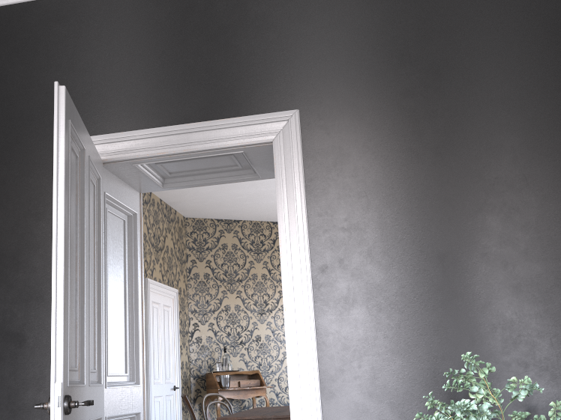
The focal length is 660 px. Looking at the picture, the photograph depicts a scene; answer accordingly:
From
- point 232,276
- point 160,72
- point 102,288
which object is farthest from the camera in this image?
point 232,276

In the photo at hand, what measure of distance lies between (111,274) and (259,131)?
1284 mm

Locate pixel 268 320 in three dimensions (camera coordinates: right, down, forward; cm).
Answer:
(-21, 198, 1186)

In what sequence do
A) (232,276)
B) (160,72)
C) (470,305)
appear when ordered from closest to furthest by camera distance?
(470,305)
(160,72)
(232,276)

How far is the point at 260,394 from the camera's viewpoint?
1068 centimetres

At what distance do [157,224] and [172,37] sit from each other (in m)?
6.30

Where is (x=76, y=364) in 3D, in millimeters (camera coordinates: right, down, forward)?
(-926, 706, 2973)

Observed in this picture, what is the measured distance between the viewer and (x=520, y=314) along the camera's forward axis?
3364mm

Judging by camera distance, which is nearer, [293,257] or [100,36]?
[293,257]

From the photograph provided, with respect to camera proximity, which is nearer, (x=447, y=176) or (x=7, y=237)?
(x=447, y=176)

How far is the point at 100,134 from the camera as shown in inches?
157

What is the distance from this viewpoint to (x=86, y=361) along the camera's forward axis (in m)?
3.13

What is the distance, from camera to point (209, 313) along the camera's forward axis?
11.4 metres

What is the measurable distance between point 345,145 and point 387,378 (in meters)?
1.28

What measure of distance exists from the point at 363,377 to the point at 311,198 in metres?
1.00

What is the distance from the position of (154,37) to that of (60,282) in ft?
6.34

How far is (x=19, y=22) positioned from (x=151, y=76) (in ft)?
3.34

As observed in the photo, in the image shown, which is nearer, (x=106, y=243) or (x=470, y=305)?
(x=470, y=305)

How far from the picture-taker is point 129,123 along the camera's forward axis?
3970mm

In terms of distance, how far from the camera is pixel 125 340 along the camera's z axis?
165 inches

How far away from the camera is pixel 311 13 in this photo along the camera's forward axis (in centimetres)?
394

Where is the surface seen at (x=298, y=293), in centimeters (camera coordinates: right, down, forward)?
(10, 45, 356)

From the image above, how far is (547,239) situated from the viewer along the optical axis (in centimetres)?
343
